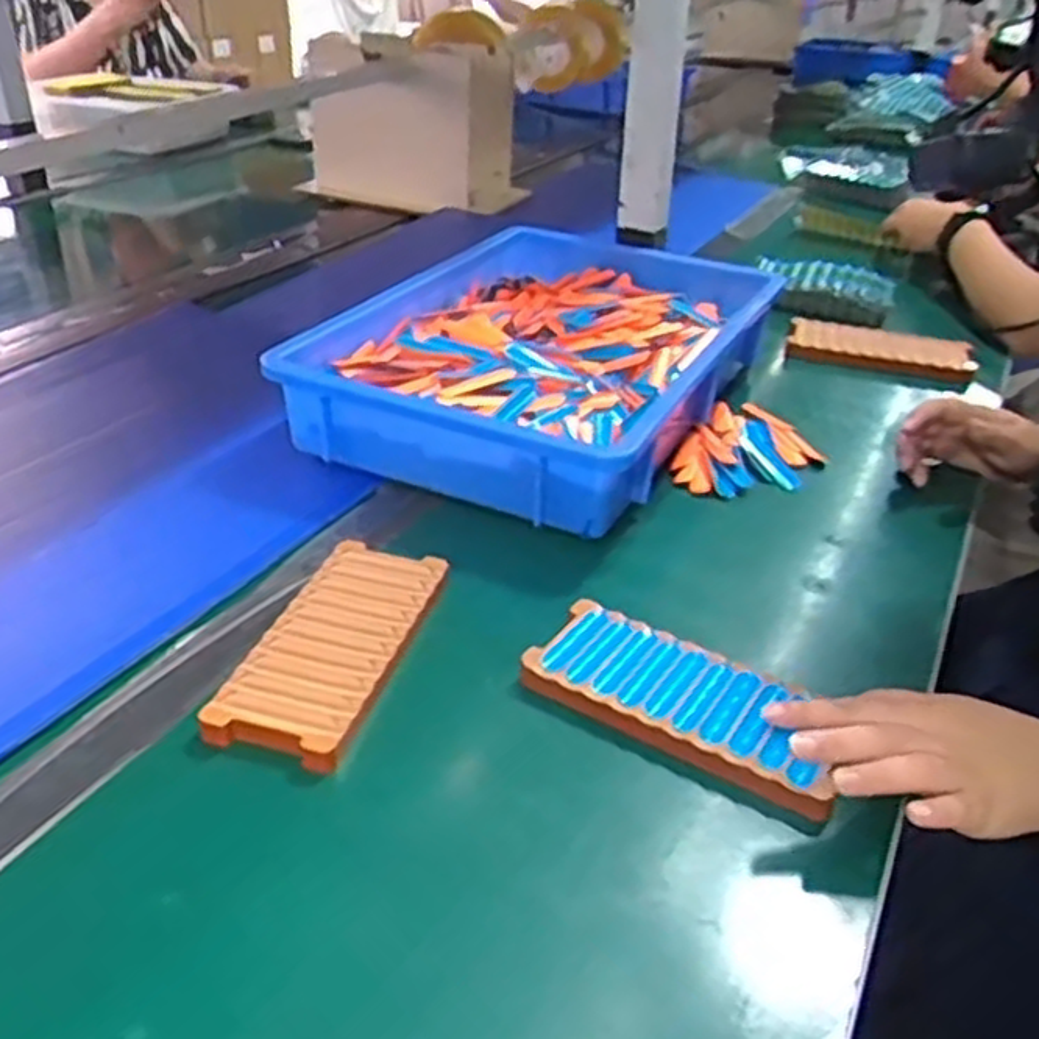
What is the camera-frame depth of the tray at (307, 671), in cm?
57.5
